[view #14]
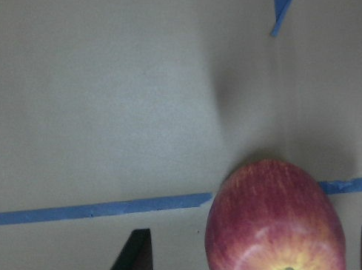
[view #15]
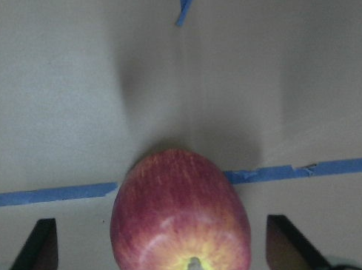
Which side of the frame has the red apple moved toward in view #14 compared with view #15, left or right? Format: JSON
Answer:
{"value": "right"}
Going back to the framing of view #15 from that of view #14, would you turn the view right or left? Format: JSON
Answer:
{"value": "right"}
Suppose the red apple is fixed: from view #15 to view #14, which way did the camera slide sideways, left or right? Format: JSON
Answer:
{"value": "left"}
